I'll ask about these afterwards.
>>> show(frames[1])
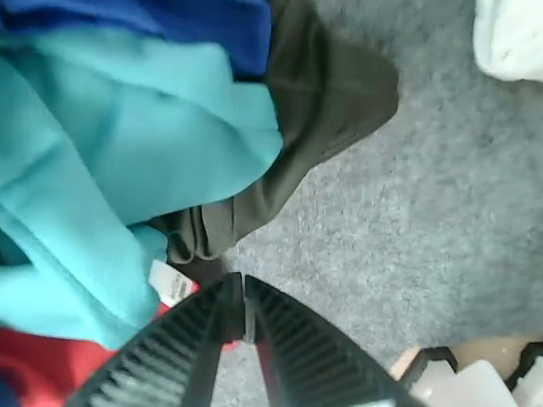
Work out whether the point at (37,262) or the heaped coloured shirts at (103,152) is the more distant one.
The heaped coloured shirts at (103,152).
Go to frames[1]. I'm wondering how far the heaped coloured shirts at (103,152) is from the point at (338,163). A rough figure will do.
5 inches.
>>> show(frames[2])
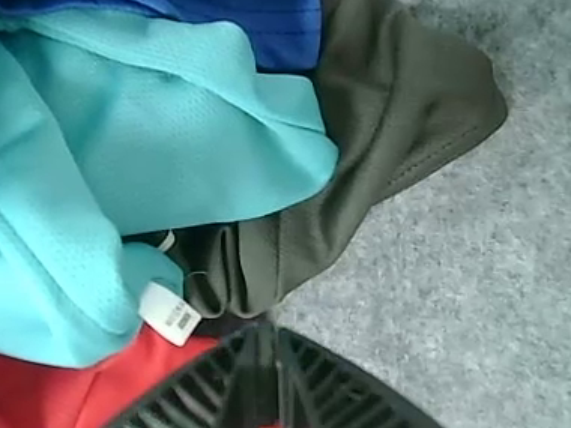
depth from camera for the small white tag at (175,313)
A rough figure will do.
6 inches.
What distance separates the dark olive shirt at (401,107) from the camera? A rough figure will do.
8 inches.
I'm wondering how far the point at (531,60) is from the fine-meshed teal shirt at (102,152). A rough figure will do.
5 inches.
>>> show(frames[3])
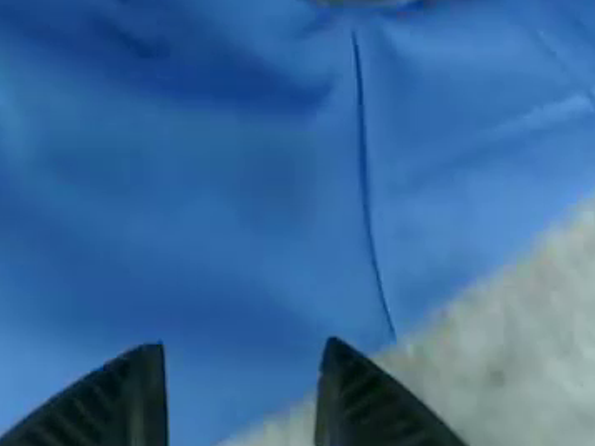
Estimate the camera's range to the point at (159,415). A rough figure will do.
5 inches.
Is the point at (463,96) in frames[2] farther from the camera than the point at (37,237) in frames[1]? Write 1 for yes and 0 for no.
1
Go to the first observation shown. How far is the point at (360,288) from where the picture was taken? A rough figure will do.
9 inches.
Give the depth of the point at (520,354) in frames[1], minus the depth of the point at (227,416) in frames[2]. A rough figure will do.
5 inches.
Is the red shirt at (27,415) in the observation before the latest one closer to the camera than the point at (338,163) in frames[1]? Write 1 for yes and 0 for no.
1
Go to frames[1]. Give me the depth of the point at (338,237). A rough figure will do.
9 inches.
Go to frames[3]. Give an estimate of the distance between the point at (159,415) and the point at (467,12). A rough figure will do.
4 inches.
